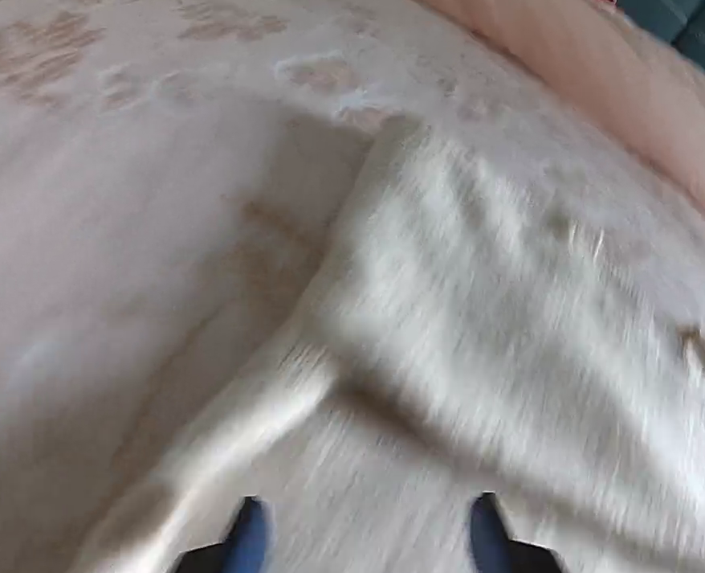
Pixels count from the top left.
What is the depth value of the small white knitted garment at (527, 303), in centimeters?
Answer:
26.5cm
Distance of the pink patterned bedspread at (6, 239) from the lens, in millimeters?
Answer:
157mm
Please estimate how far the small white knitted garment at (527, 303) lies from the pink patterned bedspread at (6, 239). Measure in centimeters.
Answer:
25.7cm
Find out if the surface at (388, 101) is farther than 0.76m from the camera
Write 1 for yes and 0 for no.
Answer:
0
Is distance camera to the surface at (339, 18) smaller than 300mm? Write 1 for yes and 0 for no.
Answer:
0
